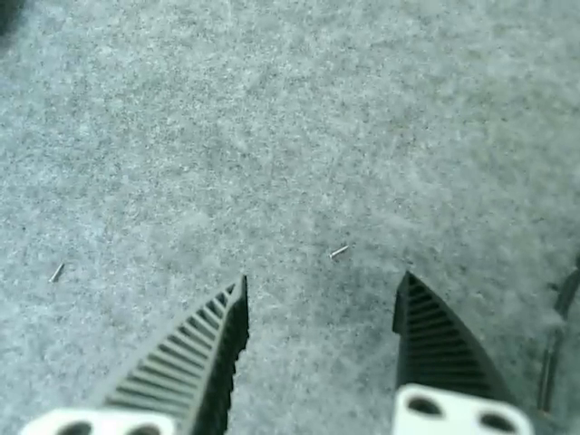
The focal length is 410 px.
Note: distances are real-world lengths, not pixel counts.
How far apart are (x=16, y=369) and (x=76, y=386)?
0.029 m

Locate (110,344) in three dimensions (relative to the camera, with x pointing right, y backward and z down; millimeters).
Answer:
(-77, -179, 56)

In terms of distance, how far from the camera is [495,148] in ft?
0.610

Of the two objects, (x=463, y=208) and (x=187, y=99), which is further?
(x=187, y=99)

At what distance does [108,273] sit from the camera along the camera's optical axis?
18.6 cm

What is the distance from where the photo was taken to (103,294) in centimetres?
18.4

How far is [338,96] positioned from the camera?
0.647ft

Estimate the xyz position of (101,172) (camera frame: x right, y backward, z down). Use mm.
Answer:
(-90, -197, -21)

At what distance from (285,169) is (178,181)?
0.050 meters

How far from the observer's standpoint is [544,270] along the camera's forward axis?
0.567 feet

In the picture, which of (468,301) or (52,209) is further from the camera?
(52,209)

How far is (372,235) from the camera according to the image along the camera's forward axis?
0.594 feet

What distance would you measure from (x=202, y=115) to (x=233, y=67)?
29 millimetres

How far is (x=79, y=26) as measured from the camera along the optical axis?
0.217 meters

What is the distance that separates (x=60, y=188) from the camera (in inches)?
7.76

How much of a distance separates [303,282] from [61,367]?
4.38 inches

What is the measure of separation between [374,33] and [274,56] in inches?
2.01

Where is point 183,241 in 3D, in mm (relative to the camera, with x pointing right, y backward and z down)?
(-48, -187, 11)

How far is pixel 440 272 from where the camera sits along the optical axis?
0.575ft

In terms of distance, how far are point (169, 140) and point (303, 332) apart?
0.110 meters
